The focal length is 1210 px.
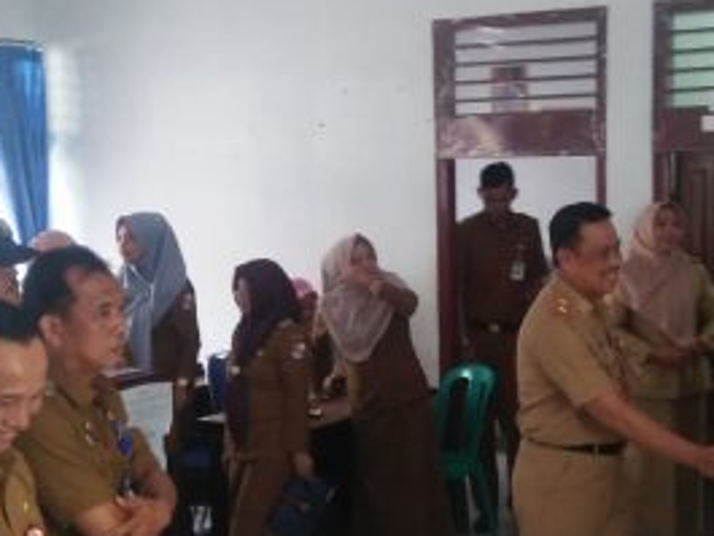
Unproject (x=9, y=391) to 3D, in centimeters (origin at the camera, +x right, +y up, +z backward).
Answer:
(-56, -20, -202)

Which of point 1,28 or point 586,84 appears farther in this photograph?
point 1,28

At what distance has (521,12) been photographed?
6285 mm

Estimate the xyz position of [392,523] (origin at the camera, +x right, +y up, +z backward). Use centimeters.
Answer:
(15, -110, -517)

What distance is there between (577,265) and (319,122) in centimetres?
379

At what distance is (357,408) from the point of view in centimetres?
530

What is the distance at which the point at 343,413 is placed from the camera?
544 centimetres

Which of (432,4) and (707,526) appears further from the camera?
(432,4)

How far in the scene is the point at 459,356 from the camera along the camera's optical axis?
21.9 feet

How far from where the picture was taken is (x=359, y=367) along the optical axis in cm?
533

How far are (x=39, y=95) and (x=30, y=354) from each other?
612 cm

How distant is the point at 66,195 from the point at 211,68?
4.58 ft

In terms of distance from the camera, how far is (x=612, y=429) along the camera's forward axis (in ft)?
10.7

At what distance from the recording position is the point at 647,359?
196 inches

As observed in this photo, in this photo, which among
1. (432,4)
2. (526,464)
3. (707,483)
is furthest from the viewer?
(432,4)

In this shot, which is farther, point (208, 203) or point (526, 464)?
point (208, 203)

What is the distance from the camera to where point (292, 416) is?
4740mm

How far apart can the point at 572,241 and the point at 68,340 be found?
1.52 metres

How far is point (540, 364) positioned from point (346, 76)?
3.84 metres

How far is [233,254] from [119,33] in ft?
5.15

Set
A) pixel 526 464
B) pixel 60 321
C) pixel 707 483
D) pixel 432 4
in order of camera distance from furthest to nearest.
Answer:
pixel 432 4 > pixel 707 483 > pixel 526 464 > pixel 60 321

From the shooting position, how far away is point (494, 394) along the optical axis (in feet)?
19.5

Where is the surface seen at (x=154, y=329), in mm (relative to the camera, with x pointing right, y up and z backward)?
(-870, -272, -5332)
